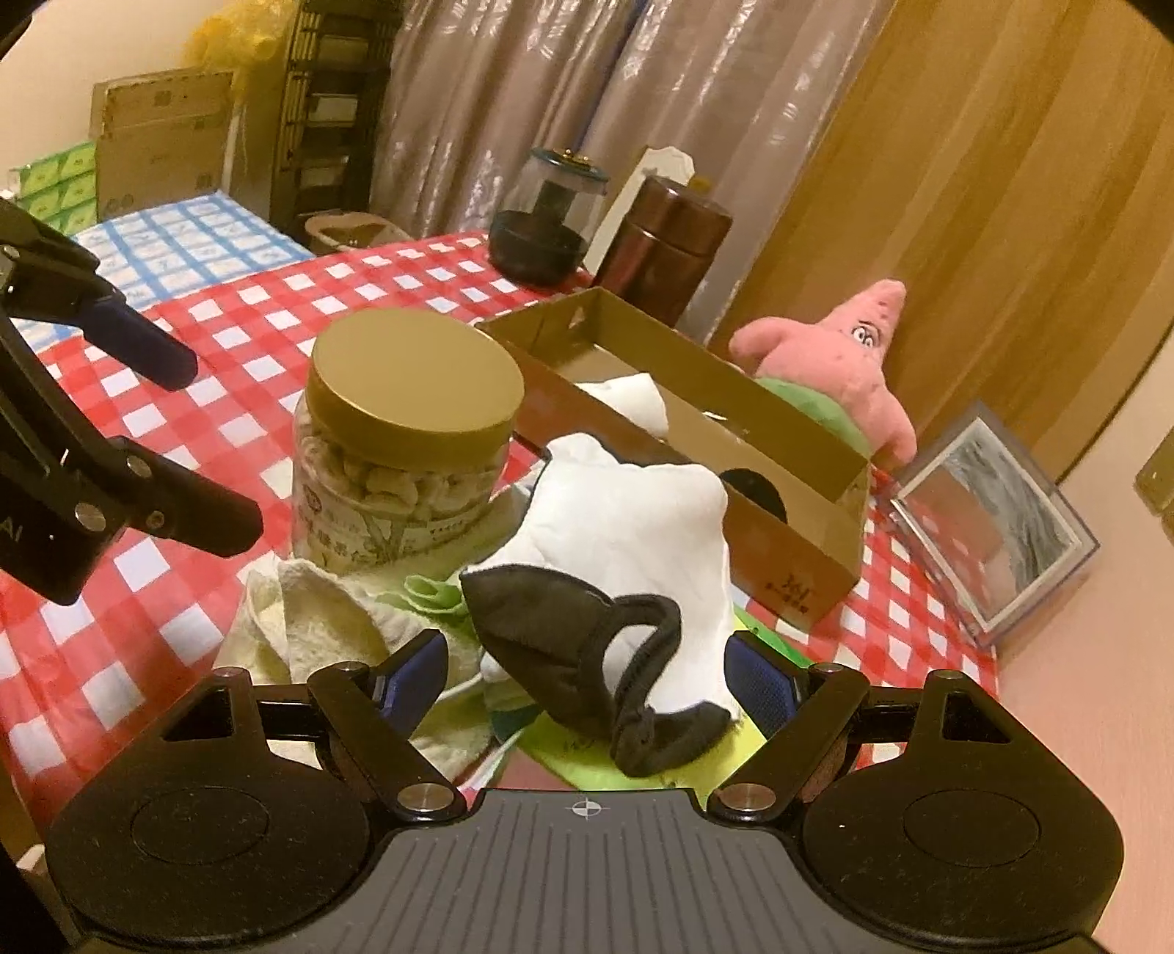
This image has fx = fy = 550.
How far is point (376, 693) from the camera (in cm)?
9.3
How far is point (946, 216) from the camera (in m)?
0.47
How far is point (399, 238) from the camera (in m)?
1.83
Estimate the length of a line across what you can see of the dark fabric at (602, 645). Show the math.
Actual size ≈ 4.7 cm
Endpoints: (541, 706), (654, 595)
Size in pixels = √((654 − 541)² + (706 − 595)²) = 158 px
